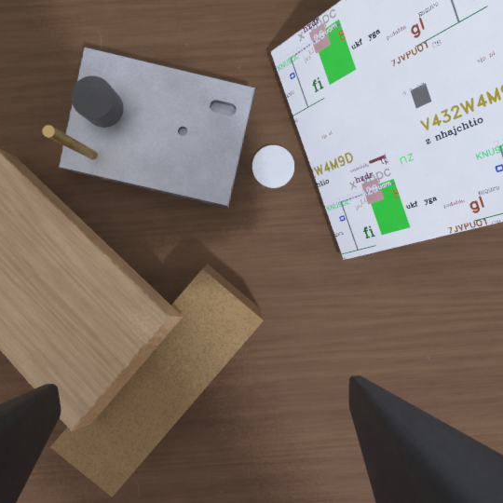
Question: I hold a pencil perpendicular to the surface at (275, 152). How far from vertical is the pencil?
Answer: 0°

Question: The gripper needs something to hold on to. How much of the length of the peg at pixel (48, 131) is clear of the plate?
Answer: 4.8 cm

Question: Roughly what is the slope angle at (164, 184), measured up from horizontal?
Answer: 0°

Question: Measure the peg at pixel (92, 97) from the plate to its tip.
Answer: 1.6 cm

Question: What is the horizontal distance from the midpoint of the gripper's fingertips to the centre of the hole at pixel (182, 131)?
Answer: 9.1 cm

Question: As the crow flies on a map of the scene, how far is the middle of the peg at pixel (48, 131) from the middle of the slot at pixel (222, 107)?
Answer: 6.2 cm

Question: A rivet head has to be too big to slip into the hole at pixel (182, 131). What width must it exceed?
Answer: 0.4 cm

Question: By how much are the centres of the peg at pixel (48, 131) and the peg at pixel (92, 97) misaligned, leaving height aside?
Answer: 2.1 cm

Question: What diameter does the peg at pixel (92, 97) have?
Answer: 1.7 cm

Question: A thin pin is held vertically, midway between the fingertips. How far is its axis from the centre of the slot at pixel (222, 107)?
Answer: 10.0 cm

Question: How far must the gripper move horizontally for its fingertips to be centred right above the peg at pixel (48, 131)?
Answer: 9.6 cm

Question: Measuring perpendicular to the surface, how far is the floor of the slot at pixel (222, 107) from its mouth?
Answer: 0.4 cm

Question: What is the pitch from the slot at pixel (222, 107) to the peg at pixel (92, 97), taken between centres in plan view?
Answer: 5.3 cm

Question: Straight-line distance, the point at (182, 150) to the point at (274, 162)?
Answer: 4.4 cm

